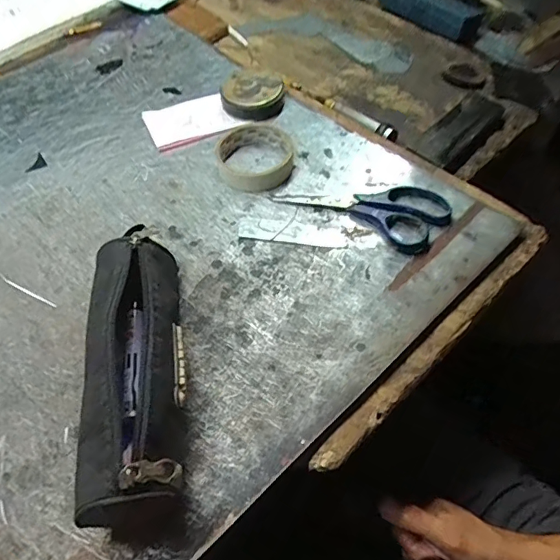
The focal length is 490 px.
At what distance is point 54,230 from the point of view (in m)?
0.504

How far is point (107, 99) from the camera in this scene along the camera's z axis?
62.8 centimetres

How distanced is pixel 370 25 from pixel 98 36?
407 mm

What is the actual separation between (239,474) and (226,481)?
1.1cm

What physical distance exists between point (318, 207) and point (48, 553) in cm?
36.9

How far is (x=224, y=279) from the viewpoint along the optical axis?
466mm

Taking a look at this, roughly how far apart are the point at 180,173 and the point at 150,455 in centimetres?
33.0

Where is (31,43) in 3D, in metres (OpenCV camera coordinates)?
(-0.350, -0.333, 0.692)

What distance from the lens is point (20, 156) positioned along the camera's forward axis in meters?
0.566

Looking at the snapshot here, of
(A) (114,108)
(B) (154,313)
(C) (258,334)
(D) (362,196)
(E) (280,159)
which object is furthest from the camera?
(A) (114,108)

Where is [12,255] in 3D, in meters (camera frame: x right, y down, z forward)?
(-0.263, -0.025, 0.485)

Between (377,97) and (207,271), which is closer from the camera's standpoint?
(207,271)

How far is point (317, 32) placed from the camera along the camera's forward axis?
73.6 centimetres

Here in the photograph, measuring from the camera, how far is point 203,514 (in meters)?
0.348

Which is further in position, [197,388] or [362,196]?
[362,196]

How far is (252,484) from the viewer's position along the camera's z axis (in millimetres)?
358

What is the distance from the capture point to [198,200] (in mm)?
524

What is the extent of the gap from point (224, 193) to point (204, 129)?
11.4 centimetres

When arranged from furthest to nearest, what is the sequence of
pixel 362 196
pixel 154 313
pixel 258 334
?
1. pixel 362 196
2. pixel 258 334
3. pixel 154 313

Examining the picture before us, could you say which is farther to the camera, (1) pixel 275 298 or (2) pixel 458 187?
(2) pixel 458 187

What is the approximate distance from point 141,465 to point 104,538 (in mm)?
87

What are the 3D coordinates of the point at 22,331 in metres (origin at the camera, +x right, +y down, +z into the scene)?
(-0.230, 0.046, 0.440)

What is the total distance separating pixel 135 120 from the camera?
0.600 m
